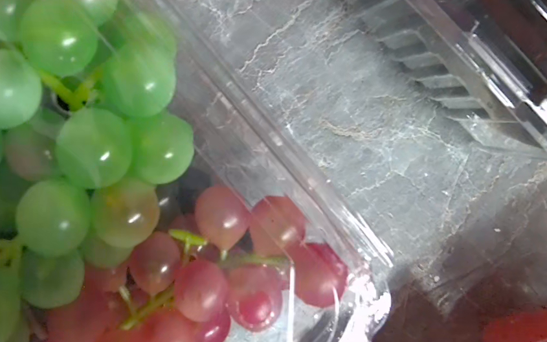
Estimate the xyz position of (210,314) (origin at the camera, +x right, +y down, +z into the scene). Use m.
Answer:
(-0.021, 0.042, 0.141)

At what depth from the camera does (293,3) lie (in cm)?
20.3

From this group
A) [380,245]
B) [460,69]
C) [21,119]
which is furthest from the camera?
[380,245]

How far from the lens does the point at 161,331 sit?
0.450ft

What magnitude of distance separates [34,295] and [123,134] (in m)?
0.048

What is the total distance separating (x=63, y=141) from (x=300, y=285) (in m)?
0.082

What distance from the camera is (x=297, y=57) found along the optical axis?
0.205 m

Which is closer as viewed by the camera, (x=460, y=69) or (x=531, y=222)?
(x=460, y=69)

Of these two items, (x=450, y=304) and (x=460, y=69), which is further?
(x=450, y=304)

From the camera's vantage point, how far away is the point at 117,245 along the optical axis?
4.37 inches

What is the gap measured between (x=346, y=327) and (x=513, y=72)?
9.7 cm

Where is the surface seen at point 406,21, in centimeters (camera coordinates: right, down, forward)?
(4.8, -5.4, 17.7)

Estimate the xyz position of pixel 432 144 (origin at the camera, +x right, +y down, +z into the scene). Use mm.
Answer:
(72, -13, 228)

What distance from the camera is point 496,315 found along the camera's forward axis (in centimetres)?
24.0

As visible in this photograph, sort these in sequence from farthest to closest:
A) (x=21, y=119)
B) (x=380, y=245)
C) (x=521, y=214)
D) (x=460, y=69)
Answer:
1. (x=521, y=214)
2. (x=380, y=245)
3. (x=460, y=69)
4. (x=21, y=119)

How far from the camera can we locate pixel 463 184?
0.234 meters

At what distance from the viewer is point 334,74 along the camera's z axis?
211 mm

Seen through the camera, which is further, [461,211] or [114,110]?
[461,211]

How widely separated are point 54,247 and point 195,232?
5.3 cm

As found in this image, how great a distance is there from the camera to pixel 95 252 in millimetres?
116

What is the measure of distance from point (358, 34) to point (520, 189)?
0.354 ft

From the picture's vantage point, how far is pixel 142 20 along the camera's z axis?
112mm
